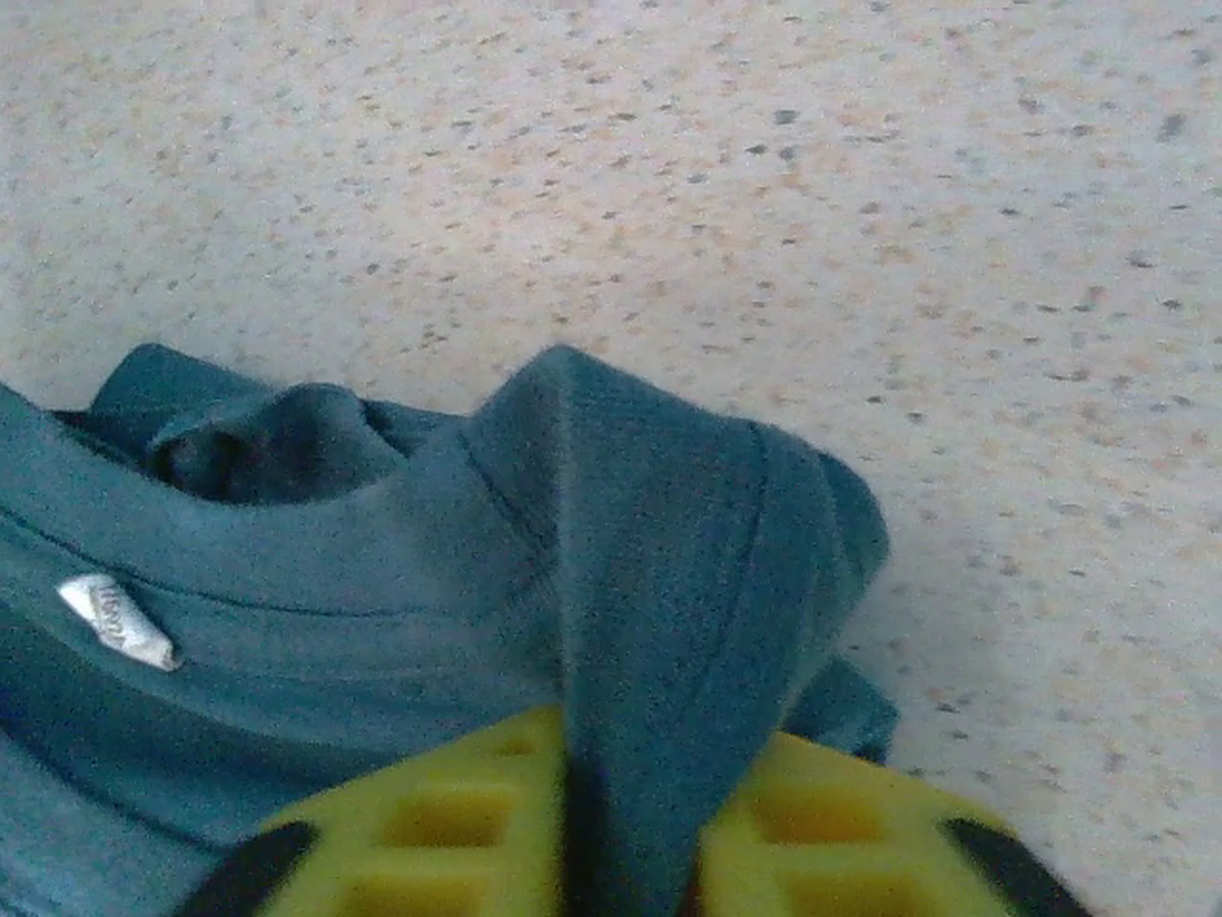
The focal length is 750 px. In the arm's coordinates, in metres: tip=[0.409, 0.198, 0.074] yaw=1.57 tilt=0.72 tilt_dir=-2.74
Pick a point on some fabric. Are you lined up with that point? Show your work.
Fabric: at (375, 577)
Where the gripper would land if lowered straight down: (724, 693)
Gap right in the image ~ -0.033 m
Gap up in the image ~ 0.021 m
Image right, in the arm's axes = (cos(yaw), sin(yaw)) = (cos(1.57), sin(1.57)) = (0.001, 1.000)
Image up, in the arm's axes = (-sin(yaw), cos(yaw)) = (-1.000, 0.001)
Move = gap right * image right + gap up * image up = -0.033 * (0.001, 1.000) + 0.021 * (-1.000, 0.001) = (-0.021, -0.033) m
New position = tip + move = (0.409, 0.198) + (-0.021, -0.033) = (0.388, 0.165) m
Distance to move = sqrt((-0.021)**2 + (-0.033)**2) = 0.039 m
Lined up (within 0.02 m)? 0.039 >= 0.02, so no
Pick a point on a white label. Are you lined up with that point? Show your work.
White label: at (96, 597)
Where the gripper would land if lowered straight down: (724, 693)
Gap right in the image ~ -0.078 m
Gap up in the image ~ 0.019 m
Image right, in the arm's axes = (cos(yaw), sin(yaw)) = (cos(1.57), sin(1.57)) = (0.001, 1.000)
Image up, in the arm's axes = (-sin(yaw), cos(yaw)) = (-1.000, 0.001)
Move = gap right * image right + gap up * image up = -0.078 * (0.001, 1.000) + 0.019 * (-1.000, 0.001) = (-0.019, -0.078) m
New position = tip + move = (0.409, 0.198) + (-0.019, -0.078) = (0.390, 0.120) m
Distance to move = sqrt((-0.019)**2 + (-0.078)**2) = 0.080 m
Lined up (within 0.02 m)? 0.080 >= 0.02, so no
